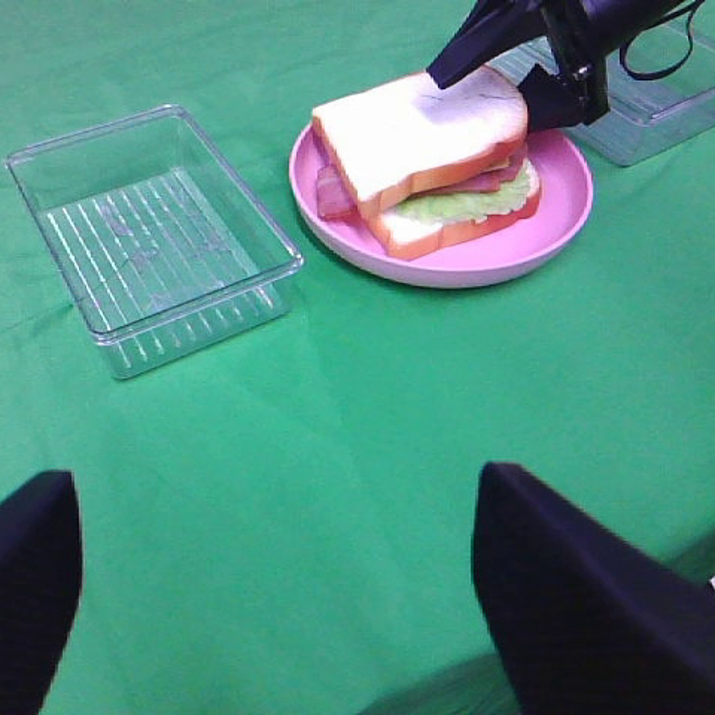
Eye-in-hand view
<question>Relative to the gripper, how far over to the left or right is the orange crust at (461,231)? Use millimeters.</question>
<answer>Best guess: 133 mm to the right.</answer>
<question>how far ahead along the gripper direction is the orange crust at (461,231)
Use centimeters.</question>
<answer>Around 38.7 cm to go.</answer>
